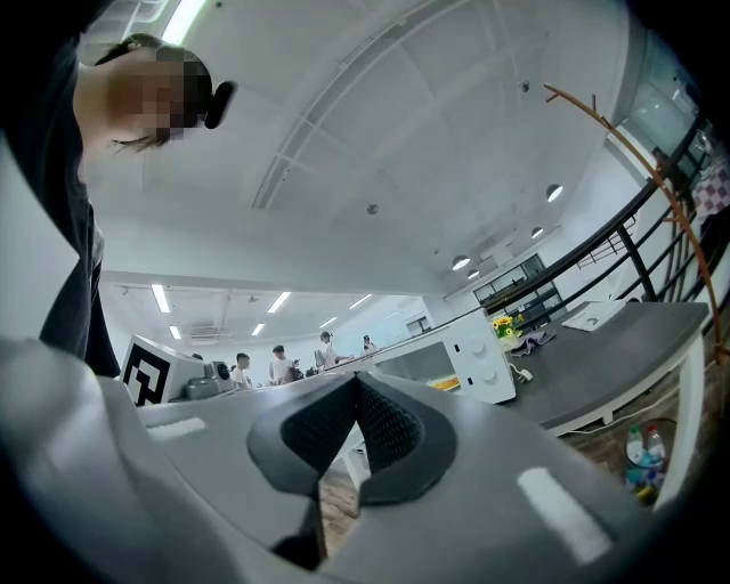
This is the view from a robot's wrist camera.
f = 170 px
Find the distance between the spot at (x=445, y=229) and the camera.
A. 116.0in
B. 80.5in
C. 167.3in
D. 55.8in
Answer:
C
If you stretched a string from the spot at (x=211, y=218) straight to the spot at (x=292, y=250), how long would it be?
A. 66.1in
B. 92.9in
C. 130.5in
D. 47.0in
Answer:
D
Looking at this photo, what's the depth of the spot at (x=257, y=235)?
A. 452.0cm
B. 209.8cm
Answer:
B
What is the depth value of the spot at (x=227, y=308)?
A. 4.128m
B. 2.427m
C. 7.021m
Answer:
A
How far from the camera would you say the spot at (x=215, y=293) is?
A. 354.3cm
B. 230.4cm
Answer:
A
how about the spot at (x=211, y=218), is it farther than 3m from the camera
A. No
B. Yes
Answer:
A
